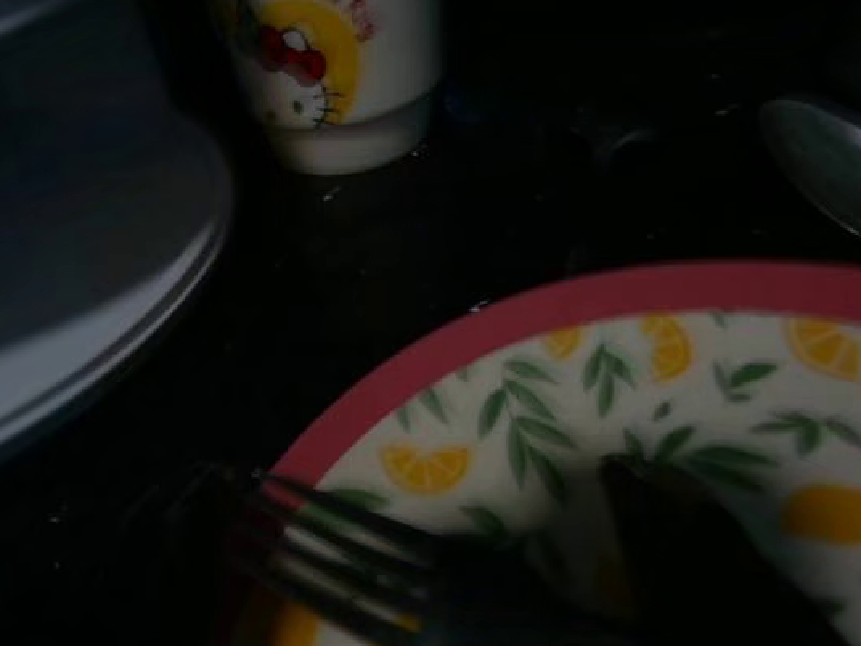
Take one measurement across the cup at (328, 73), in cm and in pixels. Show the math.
Physical span ≈ 6.9 cm
Opposite edges: (236, 73), (439, 73)
Span in pixels = 439 - 236 = 203 px
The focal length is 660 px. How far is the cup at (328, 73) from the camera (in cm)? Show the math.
Depth = focal length × physical span / span in pixels = 660 × 6.9 / 203 = 22.4 cm
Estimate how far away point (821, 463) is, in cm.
11.0
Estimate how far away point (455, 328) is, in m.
0.13
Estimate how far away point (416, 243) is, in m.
0.20
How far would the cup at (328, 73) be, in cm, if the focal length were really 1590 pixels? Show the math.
Depth = focal length × physical span / span in pixels = 1590 × 6.9 / 203 = 54.0 cm
